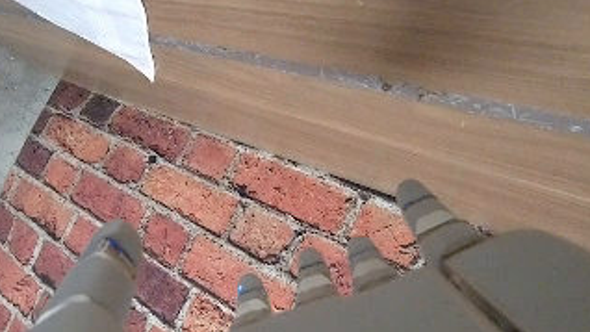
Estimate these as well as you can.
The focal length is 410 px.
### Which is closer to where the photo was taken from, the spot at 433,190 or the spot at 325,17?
The spot at 325,17.

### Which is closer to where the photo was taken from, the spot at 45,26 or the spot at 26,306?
The spot at 45,26.

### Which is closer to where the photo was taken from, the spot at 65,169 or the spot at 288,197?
The spot at 288,197.

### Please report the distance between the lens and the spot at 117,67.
54.6 cm.

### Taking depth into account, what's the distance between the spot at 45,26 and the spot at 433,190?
51.7 cm.

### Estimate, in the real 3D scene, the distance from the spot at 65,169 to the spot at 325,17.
69.3 cm.

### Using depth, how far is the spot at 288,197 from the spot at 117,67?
28.5 cm.

